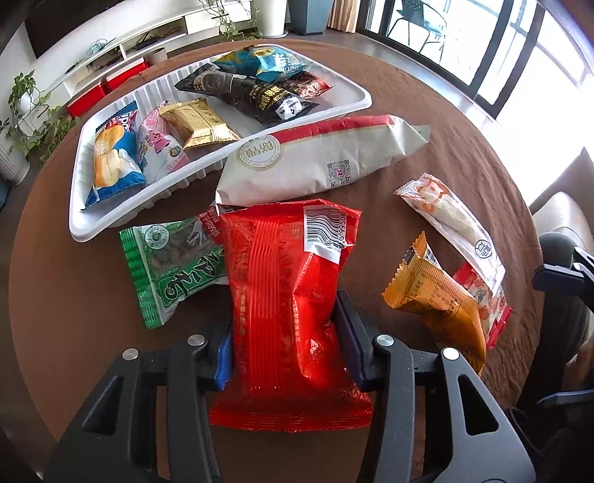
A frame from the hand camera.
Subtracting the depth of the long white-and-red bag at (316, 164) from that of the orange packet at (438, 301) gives -5.2 cm.
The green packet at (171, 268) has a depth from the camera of 12.5 cm.
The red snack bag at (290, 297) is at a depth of 8.8 cm.
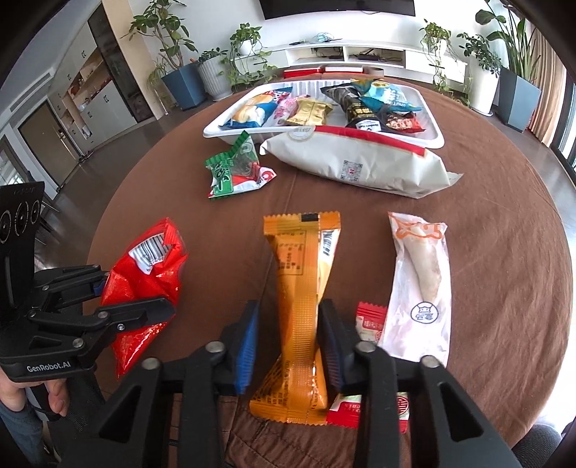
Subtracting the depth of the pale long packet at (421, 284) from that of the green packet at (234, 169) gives 9.2 cm.
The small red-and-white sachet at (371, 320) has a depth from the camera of 10.9 cm.
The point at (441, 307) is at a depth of 9.7 cm.
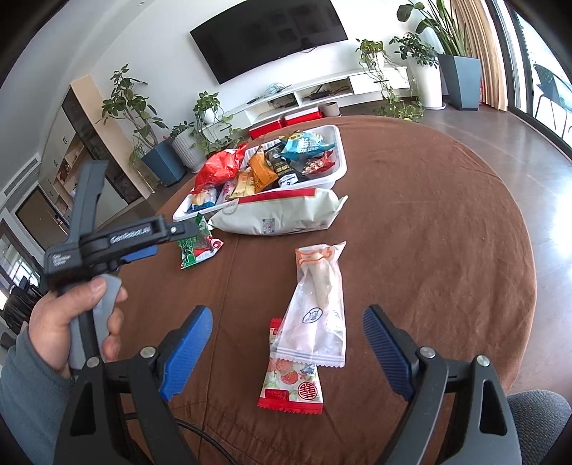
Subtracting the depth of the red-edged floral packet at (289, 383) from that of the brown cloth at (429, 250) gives 3.4 cm.
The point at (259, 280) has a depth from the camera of 20.8 cm.
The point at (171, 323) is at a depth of 21.4 cm.
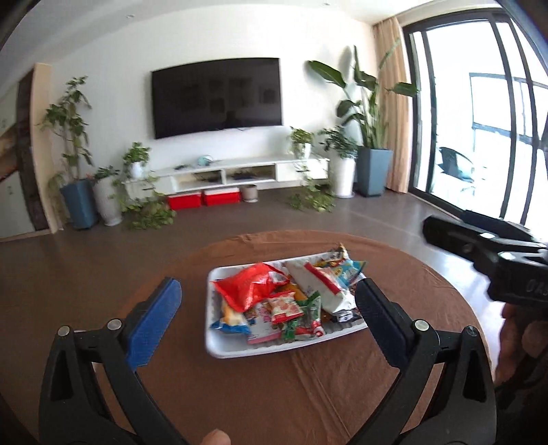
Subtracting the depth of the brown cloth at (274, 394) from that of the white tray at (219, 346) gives 4.7 cm.
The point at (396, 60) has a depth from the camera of 167.0 cm.
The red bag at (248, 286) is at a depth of 32.0 cm.
